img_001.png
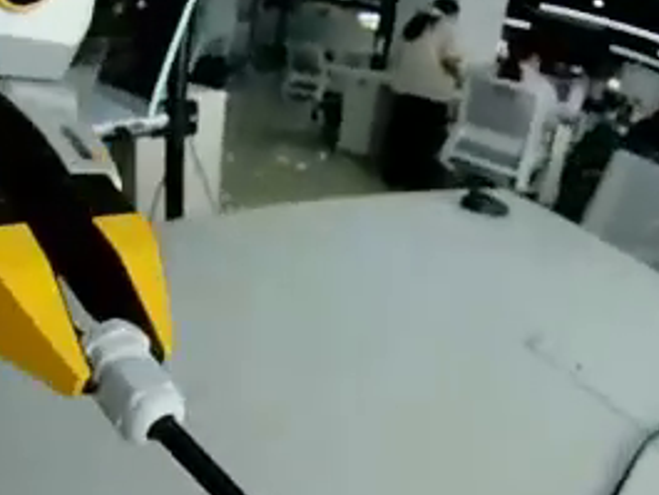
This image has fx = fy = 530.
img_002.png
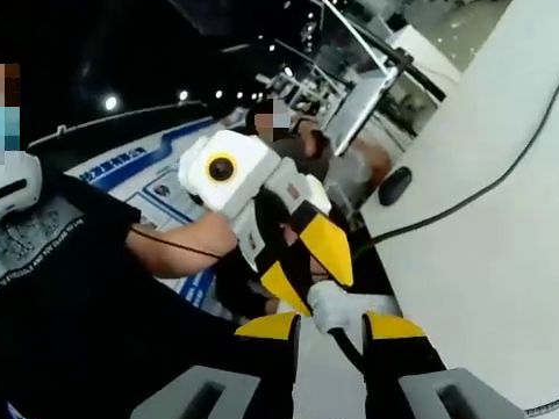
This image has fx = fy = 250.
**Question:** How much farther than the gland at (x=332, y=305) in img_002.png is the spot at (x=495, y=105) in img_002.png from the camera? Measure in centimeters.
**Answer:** 17.0 cm more distance.

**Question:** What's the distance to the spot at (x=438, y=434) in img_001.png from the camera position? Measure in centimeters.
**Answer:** Approximately 40.9 cm.

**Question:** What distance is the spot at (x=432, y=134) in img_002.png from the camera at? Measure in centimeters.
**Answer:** It's 45.9 cm away.

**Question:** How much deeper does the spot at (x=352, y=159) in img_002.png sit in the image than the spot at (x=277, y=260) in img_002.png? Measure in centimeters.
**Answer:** That's about 109.9 cm.

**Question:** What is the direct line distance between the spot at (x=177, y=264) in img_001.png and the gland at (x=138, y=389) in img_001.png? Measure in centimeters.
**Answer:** That's roughly 52.3 cm.

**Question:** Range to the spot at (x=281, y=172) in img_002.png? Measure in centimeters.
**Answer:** Estimated at 21.3 cm.

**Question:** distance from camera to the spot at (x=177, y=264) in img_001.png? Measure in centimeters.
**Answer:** Around 61.7 cm.

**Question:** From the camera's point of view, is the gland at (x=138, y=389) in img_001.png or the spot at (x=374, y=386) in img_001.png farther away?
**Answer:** The spot at (x=374, y=386) in img_001.png lies farther out.

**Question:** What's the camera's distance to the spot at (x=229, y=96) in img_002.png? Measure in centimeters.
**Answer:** 406.6 cm, roughly.

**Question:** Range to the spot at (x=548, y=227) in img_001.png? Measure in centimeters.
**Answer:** Estimated at 105.5 cm.

